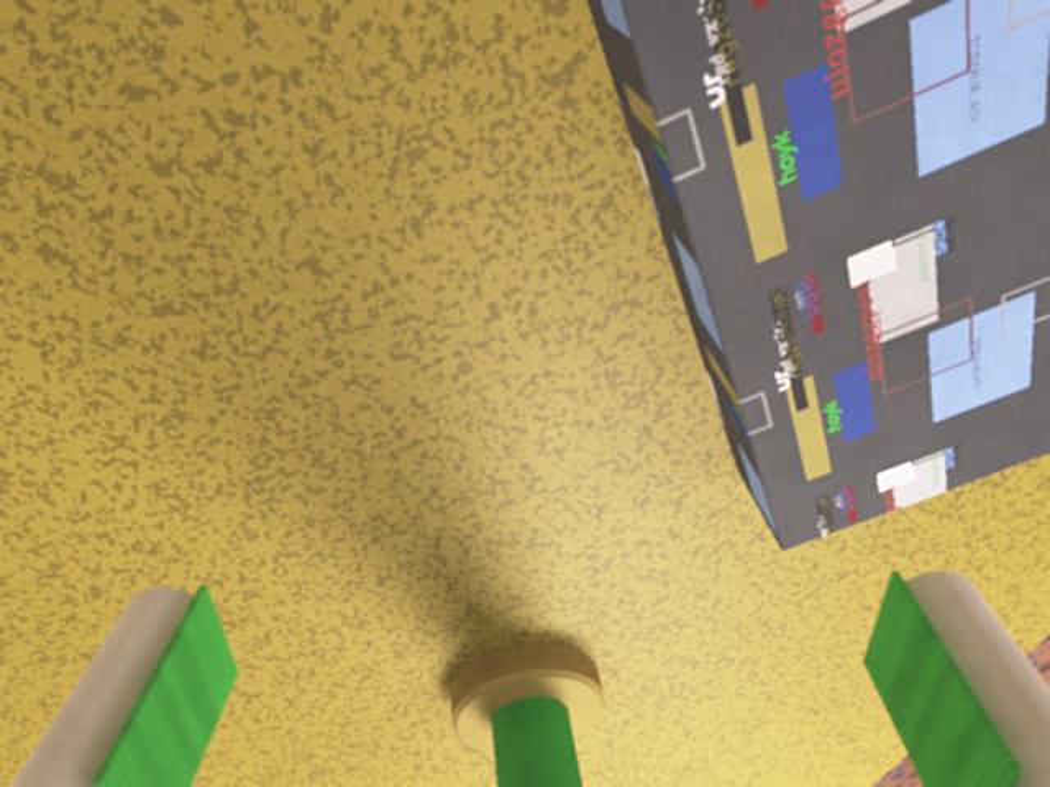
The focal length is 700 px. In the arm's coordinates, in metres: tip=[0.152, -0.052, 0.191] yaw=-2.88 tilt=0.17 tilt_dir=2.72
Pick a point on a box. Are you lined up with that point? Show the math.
Box: at (852, 235)
Going straight down, the gripper lands at: (473, 222)
Error right in the picture ~ 0.110 m
Error up in the picture ~ 0.008 m
Picture right, in the arm's axes = (cos(yaw), sin(yaw)) = (cos(-2.88), sin(-2.88)) = (-0.966, -0.259)
Picture up, in the arm's axes = (-sin(yaw), cos(yaw)) = (0.259, -0.966)
Move = error right * picture right + error up * picture up = 0.110 * (-0.966, -0.259) + 0.008 * (0.259, -0.966) = (-0.104, -0.036) m
Target = tip + move = (0.152, -0.052) + (-0.104, -0.036) = (0.048, -0.088) m
Distance to move = sqrt((-0.104)**2 + (-0.036)**2) = 0.110 m
Lined up (within 0.02 m)? 0.110 >= 0.02, so no
